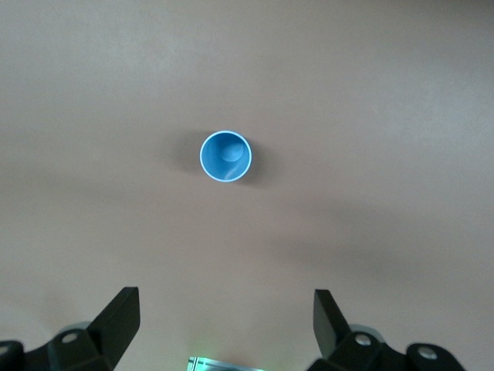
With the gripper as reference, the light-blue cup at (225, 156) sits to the left.
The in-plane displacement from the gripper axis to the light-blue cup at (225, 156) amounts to 2.9 centimeters left and 7.0 centimeters up.
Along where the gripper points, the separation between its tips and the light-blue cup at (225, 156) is 40.7 centimeters.
